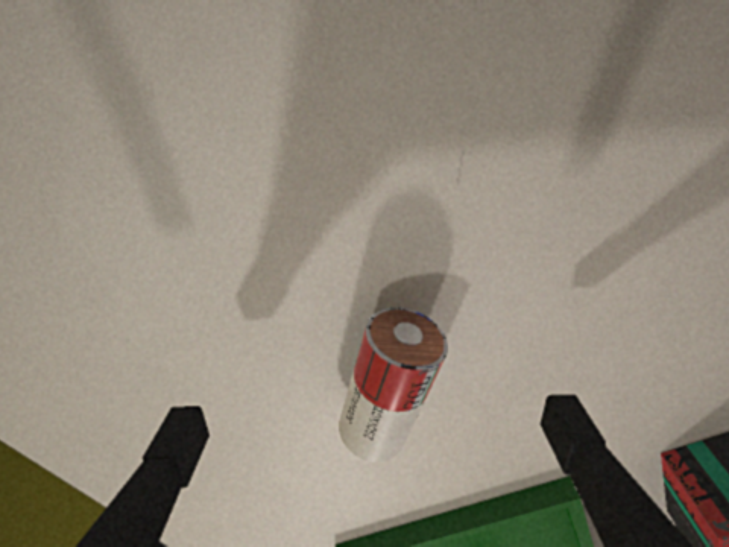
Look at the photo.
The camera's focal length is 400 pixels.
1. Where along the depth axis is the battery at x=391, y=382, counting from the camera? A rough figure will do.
roughly 4 inches
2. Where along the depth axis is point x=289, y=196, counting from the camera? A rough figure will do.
roughly 4 inches
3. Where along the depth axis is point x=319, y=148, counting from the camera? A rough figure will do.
roughly 4 inches
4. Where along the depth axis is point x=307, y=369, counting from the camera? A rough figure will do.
roughly 6 inches
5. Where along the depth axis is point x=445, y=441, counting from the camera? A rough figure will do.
roughly 7 inches
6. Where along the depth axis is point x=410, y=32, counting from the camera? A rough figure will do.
roughly 3 inches
